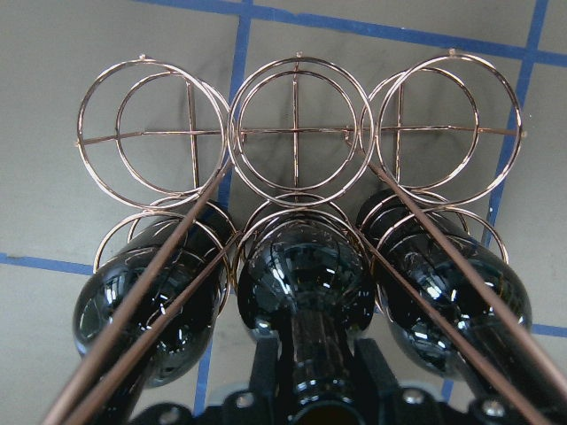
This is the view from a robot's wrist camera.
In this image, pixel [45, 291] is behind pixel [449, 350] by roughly 18 cm.
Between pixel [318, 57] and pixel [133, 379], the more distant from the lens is pixel [318, 57].
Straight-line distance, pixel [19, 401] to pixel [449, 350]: 41 cm.
